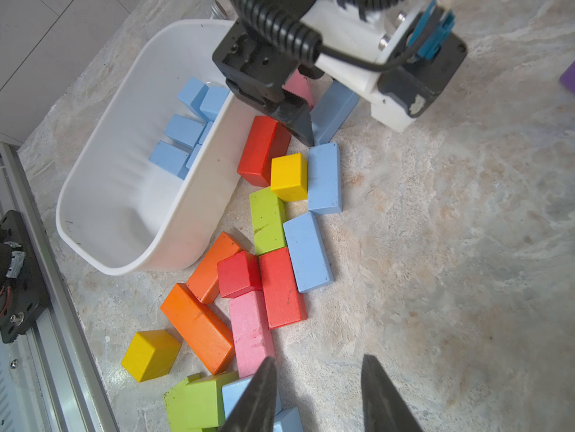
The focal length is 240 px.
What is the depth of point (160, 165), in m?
0.29
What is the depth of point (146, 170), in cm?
30.9
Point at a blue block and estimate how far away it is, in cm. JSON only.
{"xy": [304, 242], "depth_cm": 21.3}
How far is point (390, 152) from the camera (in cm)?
22.5
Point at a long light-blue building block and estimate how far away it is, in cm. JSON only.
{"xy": [323, 155], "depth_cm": 23.0}
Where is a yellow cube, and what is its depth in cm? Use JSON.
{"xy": [148, 360], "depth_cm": 21.2}
